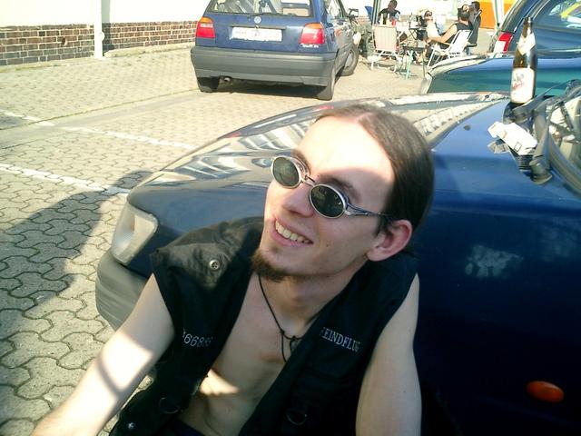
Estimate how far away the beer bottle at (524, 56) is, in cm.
180.4
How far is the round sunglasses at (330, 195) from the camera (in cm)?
74.0
